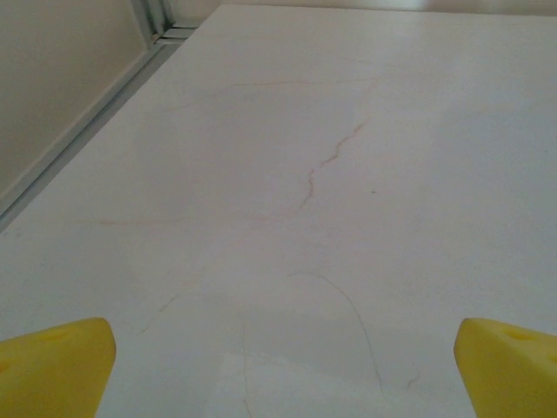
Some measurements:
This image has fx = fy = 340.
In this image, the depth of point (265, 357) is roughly 6.2 inches.
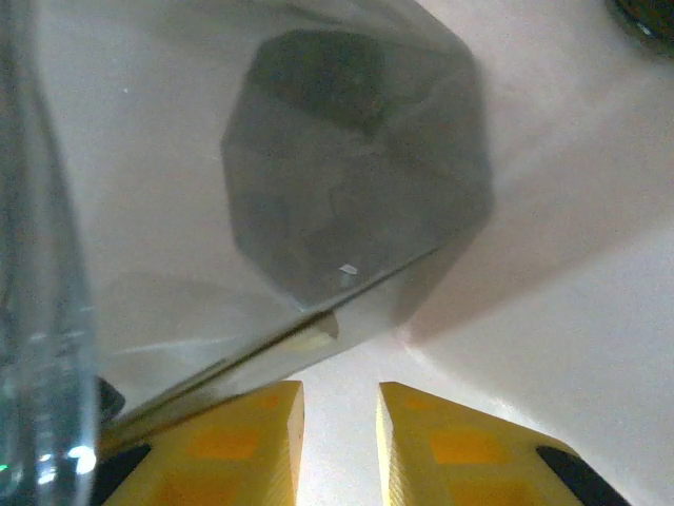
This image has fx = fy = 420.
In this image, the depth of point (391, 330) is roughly 4.6 inches.
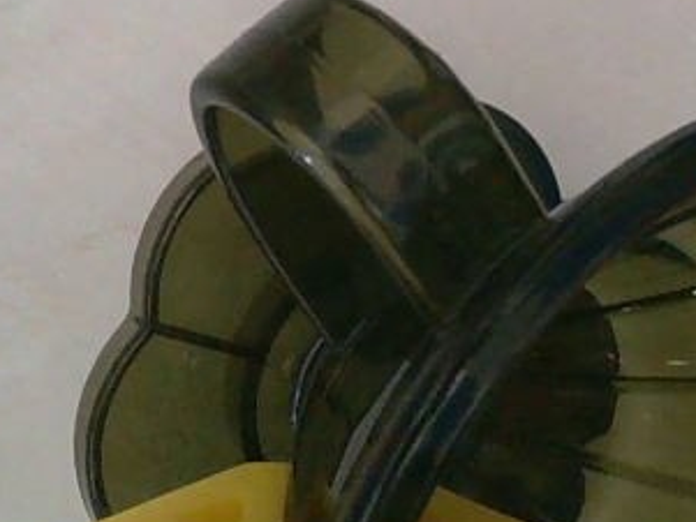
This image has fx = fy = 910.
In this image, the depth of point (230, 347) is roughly 5.3 inches.
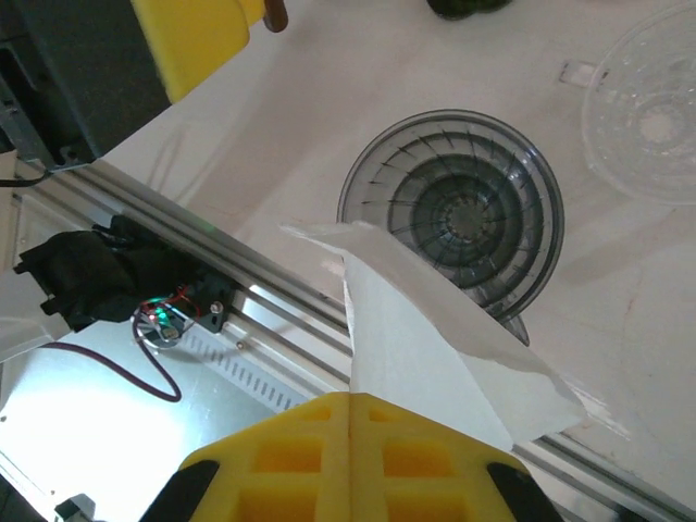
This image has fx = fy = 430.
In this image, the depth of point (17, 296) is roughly 14.0 inches.
